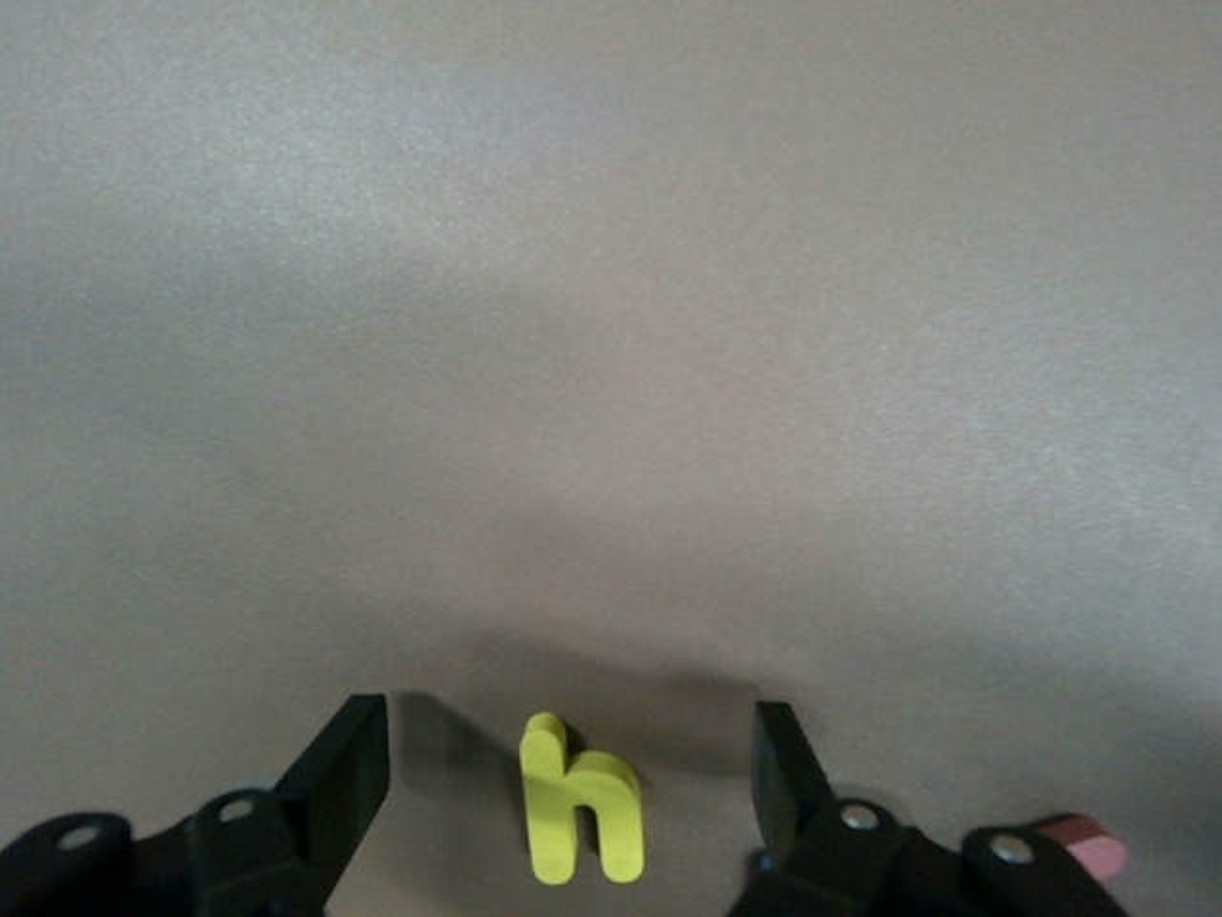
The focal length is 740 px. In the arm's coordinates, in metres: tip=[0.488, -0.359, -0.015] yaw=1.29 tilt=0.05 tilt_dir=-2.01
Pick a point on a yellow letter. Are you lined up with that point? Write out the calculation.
Yellow letter: at (596, 782)
Where the gripper would land: (570, 746)
Error right in the image ~ 0.007 m
Error up in the image ~ 0.000 m
Image right, in the arm's axes = (cos(yaw), sin(yaw)) = (cos(1.29), sin(1.29)) = (0.277, 0.961)
Image up, in the arm's axes = (-sin(yaw), cos(yaw)) = (-0.961, 0.277)
Move = error right * image right + error up * image up = 0.007 * (0.277, 0.961) + 0.000 * (-0.961, 0.277) = (0.002, 0.007) m
Goal = tip + move = (0.488, -0.359) + (0.002, 0.007) = (0.490, -0.352) m
Length of the move = sqrt(0.002**2 + 0.007**2) = 0.007 m
Lined up (within 0.02 m)? 0.007 < 0.02, so yes
